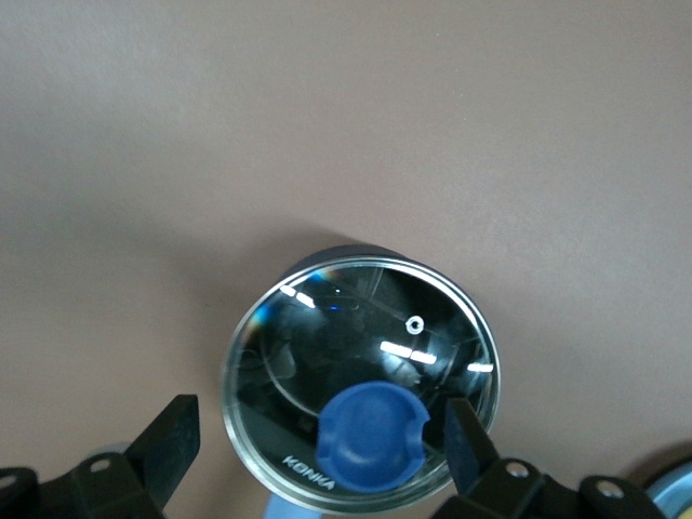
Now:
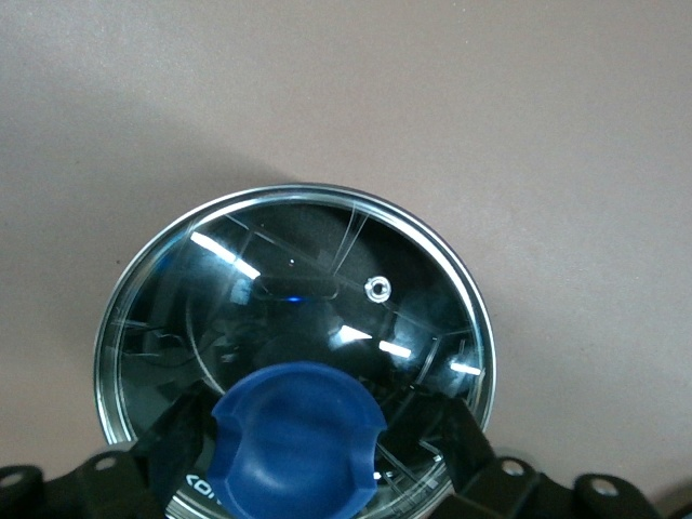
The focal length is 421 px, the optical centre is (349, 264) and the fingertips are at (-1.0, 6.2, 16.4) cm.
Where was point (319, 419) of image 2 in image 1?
[385, 417]
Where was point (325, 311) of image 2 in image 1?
[379, 342]
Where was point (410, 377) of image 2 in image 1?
[436, 380]
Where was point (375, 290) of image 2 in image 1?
[413, 325]
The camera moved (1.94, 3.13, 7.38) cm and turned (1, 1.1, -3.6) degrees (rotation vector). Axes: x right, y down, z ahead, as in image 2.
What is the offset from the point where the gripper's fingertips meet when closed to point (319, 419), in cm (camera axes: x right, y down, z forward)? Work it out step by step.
In image 1: (385, 417)
Lens distortion: small
With the camera's turn undone = (385, 417) rotated by (-1, -1.1, 3.6) degrees = (367, 427)
Shift in x = 367 - 319 = 48 px
Pixels from centre = 367 - 349 = 18 px
Depth = (focal length * move right - pixels from centre * move ahead) / shift = (421 * 1.94 - 18 * 7.38) / 48 = (816.74 - 132.84) / 48 = 683.9 / 48 = 14.2 cm
Right of the camera = (x - centre x) * depth / focal length = (319 - 349) * 14.2 / 421 = -1.0 cm
Down from the camera = (y - centre y) * depth / focal length = (419 - 264) * 14.2 / 421 = 5.2 cm
Offset = (right, down, depth) - fingertips = (-1.0, 5.2, 14.2) - (-1.0, 6.2, 16.4) = (0.0, -1.0, -2.2) cm
Would closing now pinch that exact spot? maybe
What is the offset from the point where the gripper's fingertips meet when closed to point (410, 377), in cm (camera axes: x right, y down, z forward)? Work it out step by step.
In image 1: (436, 380)
Lens distortion: small
With the camera's turn undone = (436, 380) rotated by (-1, -1.1, 3.6) degrees = (420, 393)
Shift in y = 393 - 377 = 16 px
Pixels from centre = 393 - 264 = 129 px
Depth = (focal length * move down - pixels from centre * move ahead) / shift = (421 * 3.13 - 129 * 7.38) / 16 = (1317.73 - 952.02) / 16 = 365.71 / 16 = 22.9 cm
Right of the camera = (x - centre x) * depth / focal length = (410 - 349) * 22.9 / 421 = 3.3 cm
Down from the camera = (y - centre y) * depth / focal length = (377 - 264) * 22.9 / 421 = 6.1 cm
Offset = (right, down, depth) - fingertips = (3.3, 6.1, 22.9) - (-1.0, 6.2, 16.4) = (4.3, -0.1, 6.5) cm
Would closing now pinch that exact spot? no
